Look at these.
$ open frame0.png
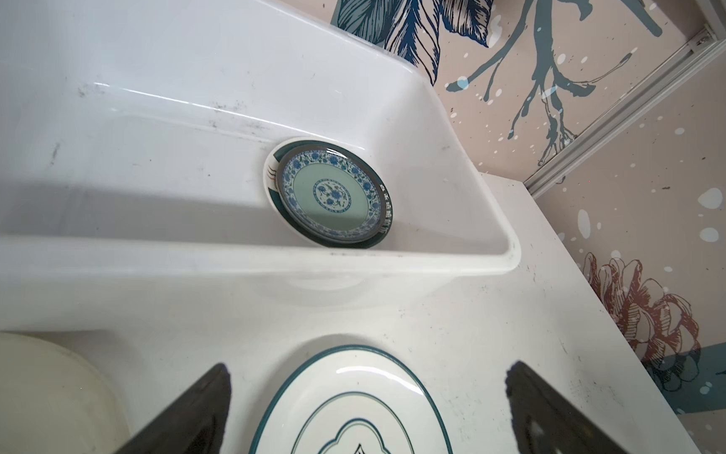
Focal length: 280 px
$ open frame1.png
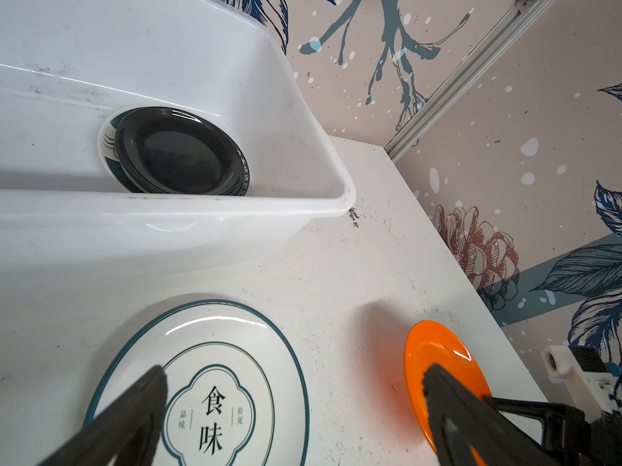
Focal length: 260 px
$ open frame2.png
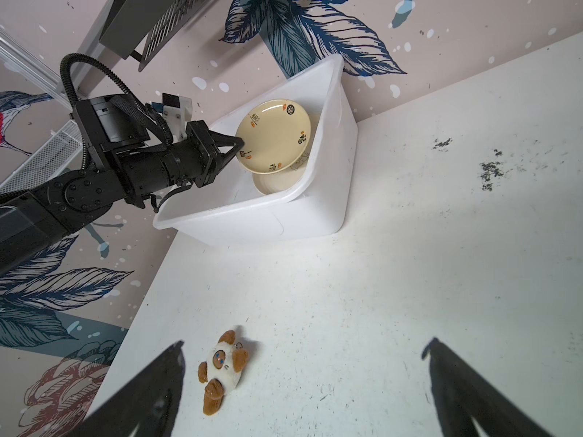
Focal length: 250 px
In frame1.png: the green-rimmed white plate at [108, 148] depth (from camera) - 11 inches
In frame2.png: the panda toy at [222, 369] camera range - 15 inches
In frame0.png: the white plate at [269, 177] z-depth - 13 inches
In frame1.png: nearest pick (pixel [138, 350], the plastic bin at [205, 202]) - the plastic bin at [205, 202]
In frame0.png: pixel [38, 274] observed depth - 4 inches
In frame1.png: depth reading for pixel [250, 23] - 14 inches
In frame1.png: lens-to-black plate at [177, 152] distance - 13 inches
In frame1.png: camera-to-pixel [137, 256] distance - 8 inches
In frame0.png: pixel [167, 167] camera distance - 12 inches
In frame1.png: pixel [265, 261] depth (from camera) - 14 inches
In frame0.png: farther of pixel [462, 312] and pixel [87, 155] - pixel [462, 312]
